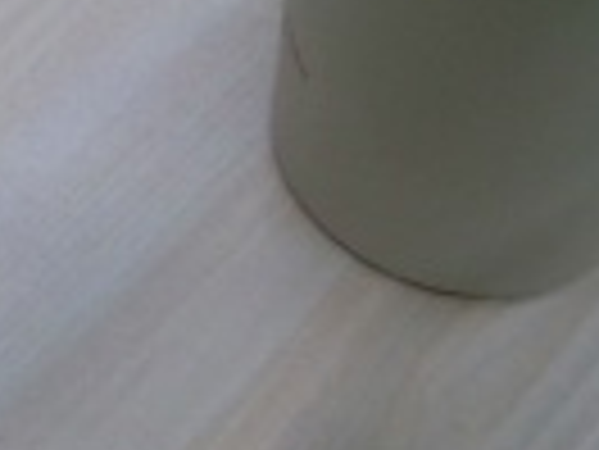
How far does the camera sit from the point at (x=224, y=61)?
21.4 cm.

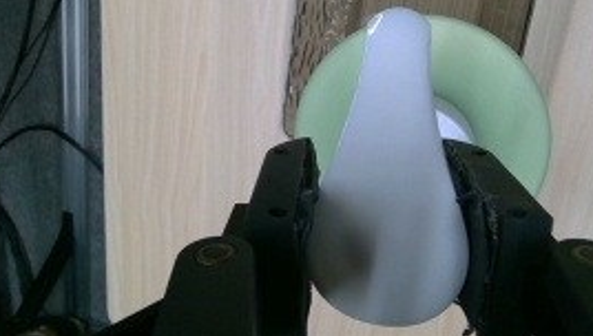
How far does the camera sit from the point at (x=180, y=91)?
47.3 cm.

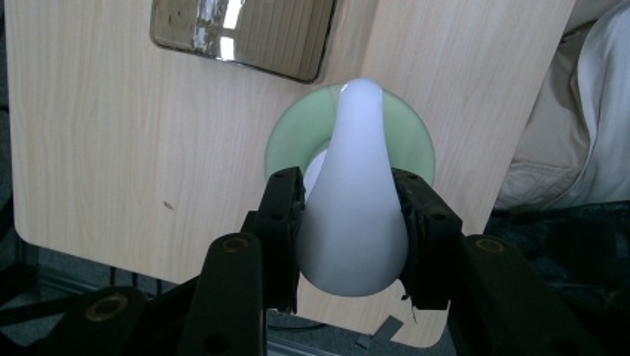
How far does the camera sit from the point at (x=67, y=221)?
43.8 cm.

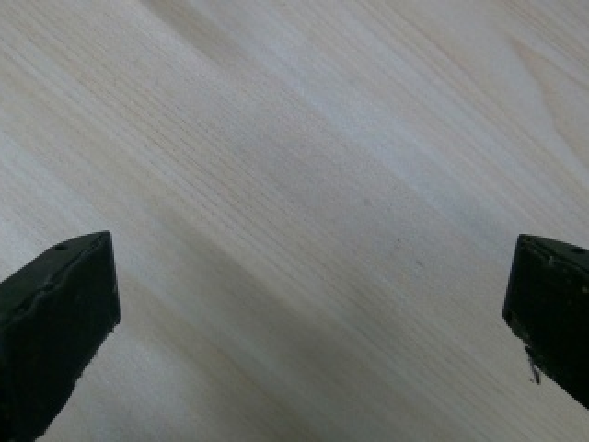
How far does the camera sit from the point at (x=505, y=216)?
14.6 cm.

